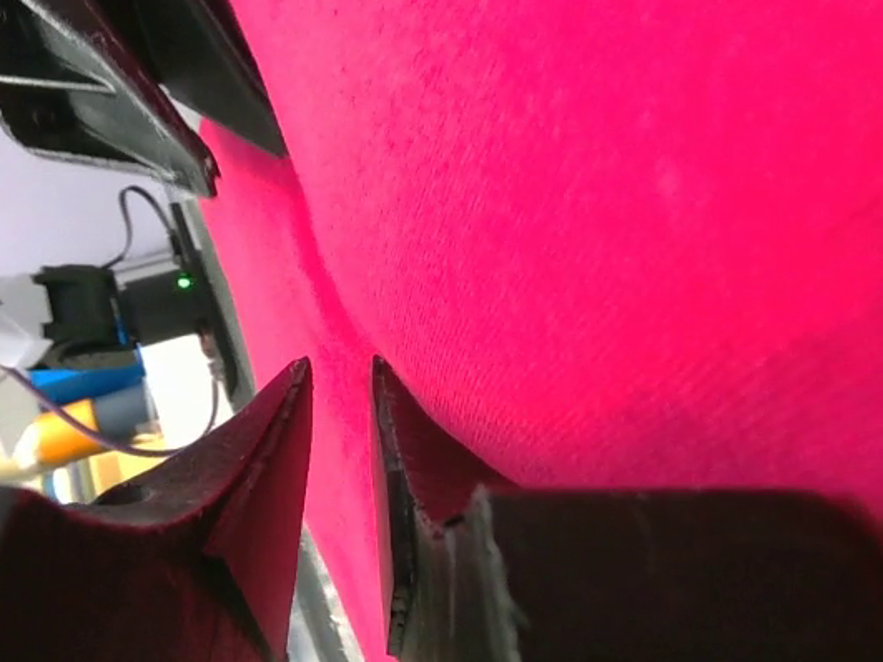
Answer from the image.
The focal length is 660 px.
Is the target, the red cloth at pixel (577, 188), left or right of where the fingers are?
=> Right, that's it.
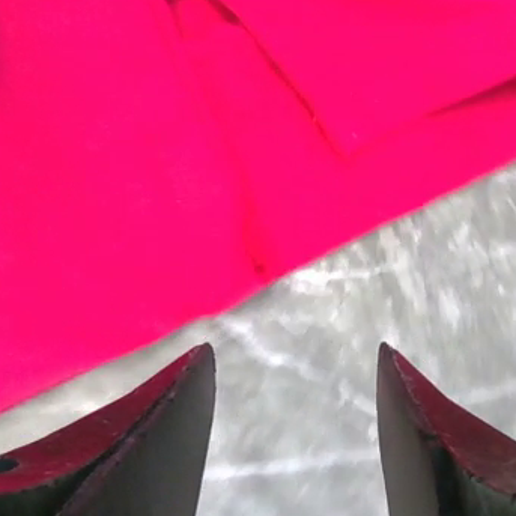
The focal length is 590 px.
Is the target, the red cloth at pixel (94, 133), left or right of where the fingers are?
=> Left, that's it.
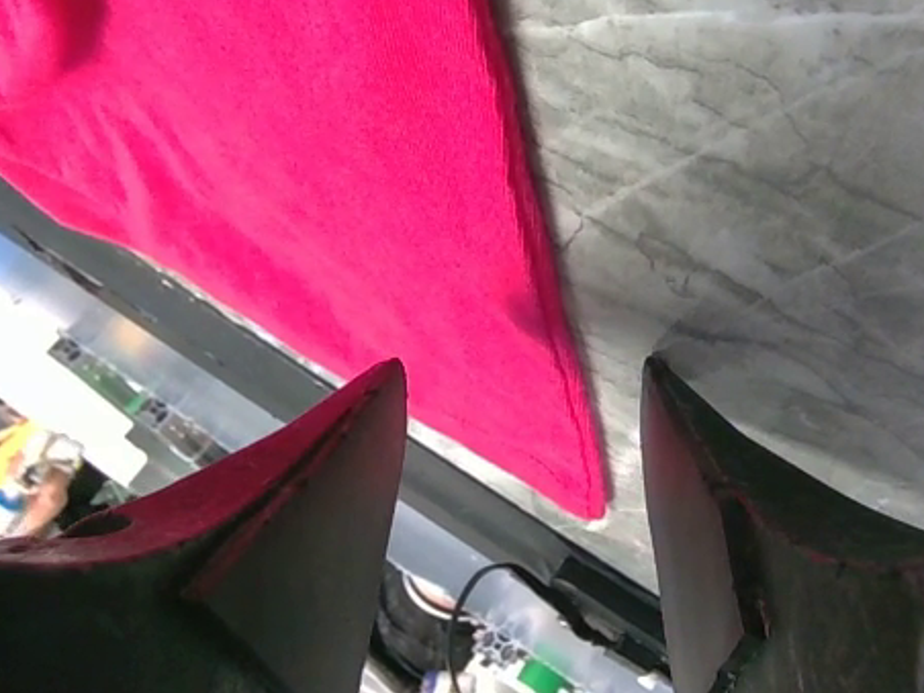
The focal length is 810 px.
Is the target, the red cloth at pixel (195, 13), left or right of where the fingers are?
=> Left, that's it.
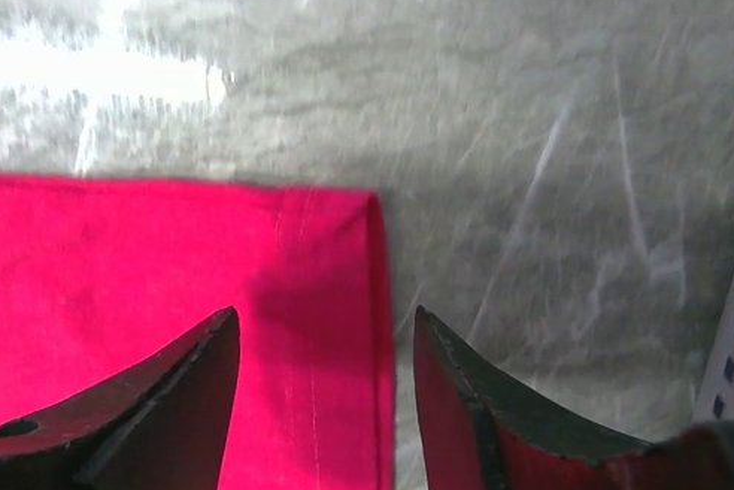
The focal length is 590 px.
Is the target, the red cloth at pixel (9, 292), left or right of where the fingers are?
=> Left, that's it.
